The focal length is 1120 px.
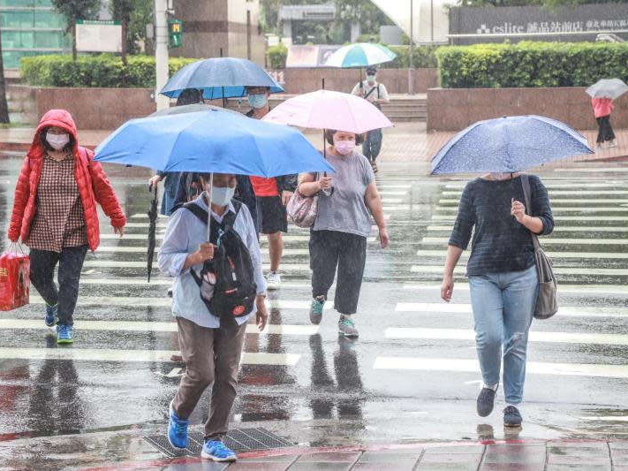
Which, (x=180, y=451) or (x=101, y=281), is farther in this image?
(x=101, y=281)

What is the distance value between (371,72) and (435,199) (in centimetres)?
479

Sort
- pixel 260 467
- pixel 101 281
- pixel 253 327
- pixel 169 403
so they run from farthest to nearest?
pixel 101 281 → pixel 253 327 → pixel 169 403 → pixel 260 467

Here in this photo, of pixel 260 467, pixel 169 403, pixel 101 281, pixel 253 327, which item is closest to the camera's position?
pixel 260 467

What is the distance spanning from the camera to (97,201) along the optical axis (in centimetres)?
952

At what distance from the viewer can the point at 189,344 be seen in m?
6.14

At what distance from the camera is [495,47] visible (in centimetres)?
3135

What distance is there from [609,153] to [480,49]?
7159 millimetres

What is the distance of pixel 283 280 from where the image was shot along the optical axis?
12.1 metres

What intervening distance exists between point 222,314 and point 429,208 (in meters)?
11.7

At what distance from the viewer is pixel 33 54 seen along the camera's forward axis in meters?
54.0

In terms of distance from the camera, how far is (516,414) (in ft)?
22.7

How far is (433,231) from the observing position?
15.3m

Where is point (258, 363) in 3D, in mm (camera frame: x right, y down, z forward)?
(-436, 1003, 8796)

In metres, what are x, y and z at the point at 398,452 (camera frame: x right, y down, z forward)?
(0.47, 1.19, 6.17)

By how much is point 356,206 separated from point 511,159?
2992 millimetres

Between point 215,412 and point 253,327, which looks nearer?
point 215,412

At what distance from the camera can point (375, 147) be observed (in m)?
22.7

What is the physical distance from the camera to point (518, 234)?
271 inches

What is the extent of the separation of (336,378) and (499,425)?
1617 millimetres

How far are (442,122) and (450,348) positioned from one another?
22.4 metres

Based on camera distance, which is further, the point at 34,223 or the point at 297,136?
the point at 34,223

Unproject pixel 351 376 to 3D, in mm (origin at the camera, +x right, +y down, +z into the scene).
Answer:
(277, 1054, 8375)
